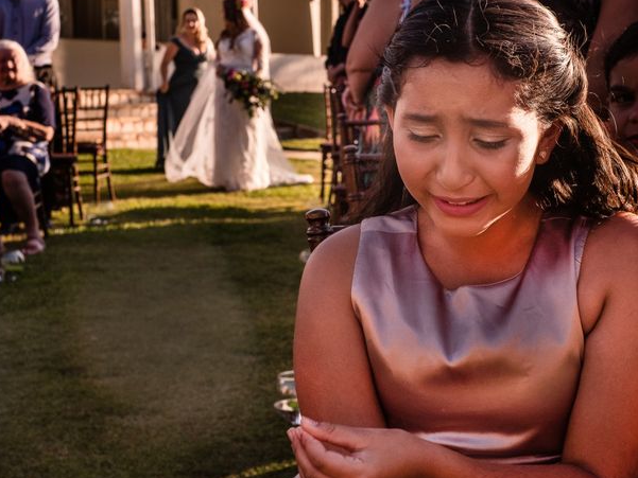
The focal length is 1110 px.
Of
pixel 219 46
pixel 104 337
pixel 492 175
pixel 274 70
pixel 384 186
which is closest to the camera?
pixel 492 175

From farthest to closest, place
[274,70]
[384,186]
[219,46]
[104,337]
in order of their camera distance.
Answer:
[274,70], [219,46], [104,337], [384,186]

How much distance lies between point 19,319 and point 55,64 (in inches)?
572

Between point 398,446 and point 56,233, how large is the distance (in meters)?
8.28

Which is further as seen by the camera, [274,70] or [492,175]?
[274,70]

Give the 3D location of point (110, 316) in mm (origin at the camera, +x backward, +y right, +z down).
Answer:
(-6607, -1237, 461)

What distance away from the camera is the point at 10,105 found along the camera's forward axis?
28.2 feet

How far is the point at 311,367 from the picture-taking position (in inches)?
76.9

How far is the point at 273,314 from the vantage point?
21.7 ft

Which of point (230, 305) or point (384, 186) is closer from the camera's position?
point (384, 186)

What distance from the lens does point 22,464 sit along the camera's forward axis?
4.14m

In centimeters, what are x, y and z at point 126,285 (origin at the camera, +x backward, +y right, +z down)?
(-750, -130, 32)

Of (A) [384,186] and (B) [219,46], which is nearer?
(A) [384,186]

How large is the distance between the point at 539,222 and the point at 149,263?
6.53 meters

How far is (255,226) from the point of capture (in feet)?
33.2

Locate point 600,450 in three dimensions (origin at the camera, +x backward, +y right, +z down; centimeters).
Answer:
(-181, 46, 35)

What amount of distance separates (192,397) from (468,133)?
11.1ft

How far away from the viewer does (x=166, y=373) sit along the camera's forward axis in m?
5.38

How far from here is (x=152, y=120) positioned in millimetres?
19006

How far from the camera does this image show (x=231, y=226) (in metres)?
10.1

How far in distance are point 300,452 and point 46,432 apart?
9.77 ft

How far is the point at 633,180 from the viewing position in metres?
2.03

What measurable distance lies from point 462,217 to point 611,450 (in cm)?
45
